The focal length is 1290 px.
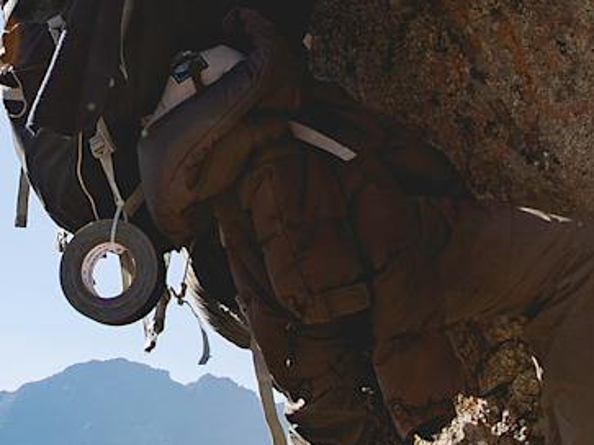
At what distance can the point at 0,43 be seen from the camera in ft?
15.1

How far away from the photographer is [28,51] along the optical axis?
4368mm

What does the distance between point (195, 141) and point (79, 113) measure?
404 mm

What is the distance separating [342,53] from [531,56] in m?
0.86

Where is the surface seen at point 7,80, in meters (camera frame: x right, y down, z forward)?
(-1.08, -0.53, 4.74)

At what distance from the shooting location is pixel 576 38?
216 inches

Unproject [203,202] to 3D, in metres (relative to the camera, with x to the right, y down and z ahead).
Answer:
(-0.33, -0.07, 4.50)

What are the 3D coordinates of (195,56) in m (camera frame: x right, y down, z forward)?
(-0.34, -0.56, 4.32)

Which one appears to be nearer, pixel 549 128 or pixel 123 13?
pixel 123 13

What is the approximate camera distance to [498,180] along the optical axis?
5.68 meters

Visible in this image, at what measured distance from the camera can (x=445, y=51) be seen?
5.74 m

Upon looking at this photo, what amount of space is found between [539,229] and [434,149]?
0.44m

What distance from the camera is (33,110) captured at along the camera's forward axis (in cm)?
427

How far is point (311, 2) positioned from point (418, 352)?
50.4 inches

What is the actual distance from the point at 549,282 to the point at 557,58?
117 centimetres

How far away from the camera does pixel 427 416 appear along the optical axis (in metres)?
4.73

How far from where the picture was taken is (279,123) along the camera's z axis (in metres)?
4.36

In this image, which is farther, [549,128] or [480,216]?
[549,128]

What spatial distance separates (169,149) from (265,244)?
0.44 meters

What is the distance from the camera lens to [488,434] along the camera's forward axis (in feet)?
18.7
